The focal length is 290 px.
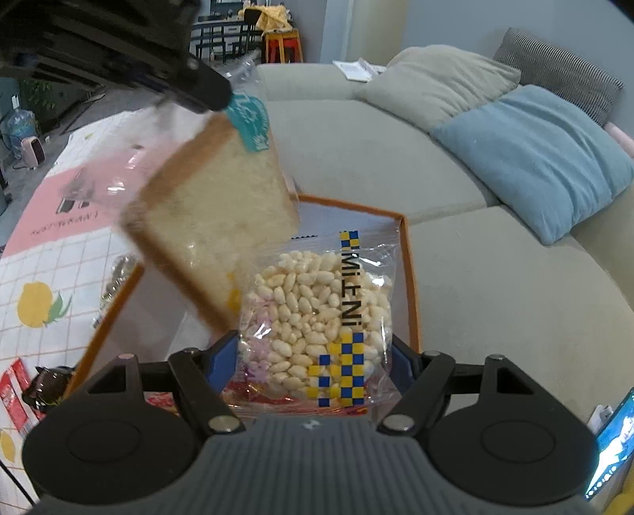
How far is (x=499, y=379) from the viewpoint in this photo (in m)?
0.074

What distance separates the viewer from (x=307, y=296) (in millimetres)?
122

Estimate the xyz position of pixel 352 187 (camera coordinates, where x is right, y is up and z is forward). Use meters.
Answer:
(0.069, 0.140, 0.505)

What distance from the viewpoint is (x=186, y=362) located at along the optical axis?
0.269 feet

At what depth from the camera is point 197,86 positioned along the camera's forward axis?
81 millimetres

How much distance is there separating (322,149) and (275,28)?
2512mm

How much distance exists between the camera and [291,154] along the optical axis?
574mm

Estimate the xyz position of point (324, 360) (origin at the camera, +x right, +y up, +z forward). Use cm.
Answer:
(0.4, -3.5, 11.0)

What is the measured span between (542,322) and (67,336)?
616 millimetres

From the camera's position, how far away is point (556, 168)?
42.5 centimetres

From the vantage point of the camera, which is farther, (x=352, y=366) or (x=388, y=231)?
(x=388, y=231)

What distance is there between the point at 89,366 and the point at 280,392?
13.4cm

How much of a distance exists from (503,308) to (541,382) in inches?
4.61

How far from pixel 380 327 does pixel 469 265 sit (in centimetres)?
34.5

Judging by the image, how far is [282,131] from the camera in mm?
662

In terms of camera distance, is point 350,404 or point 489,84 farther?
point 489,84

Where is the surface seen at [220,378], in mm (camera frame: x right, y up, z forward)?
(-34, -40, 100)

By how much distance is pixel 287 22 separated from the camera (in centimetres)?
210.1

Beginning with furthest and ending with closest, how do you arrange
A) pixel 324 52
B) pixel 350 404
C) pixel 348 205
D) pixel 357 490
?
pixel 324 52
pixel 348 205
pixel 350 404
pixel 357 490

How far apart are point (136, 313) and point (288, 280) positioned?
0.148m

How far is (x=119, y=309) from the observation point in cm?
17.6

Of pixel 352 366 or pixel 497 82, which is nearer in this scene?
pixel 352 366

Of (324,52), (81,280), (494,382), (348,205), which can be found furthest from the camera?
(324,52)
